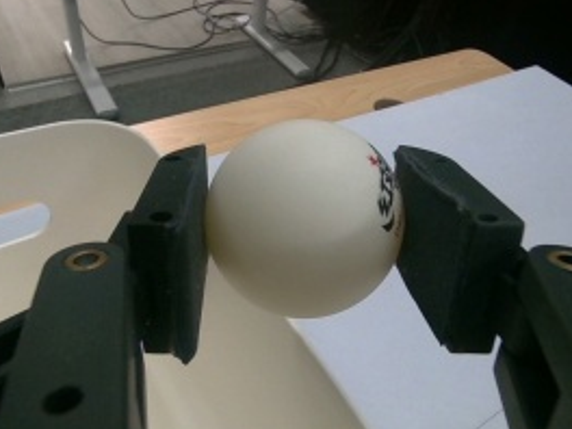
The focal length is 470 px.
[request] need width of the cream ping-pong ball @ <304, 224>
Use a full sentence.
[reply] The cream ping-pong ball @ <304, 224> has a width of 42mm.
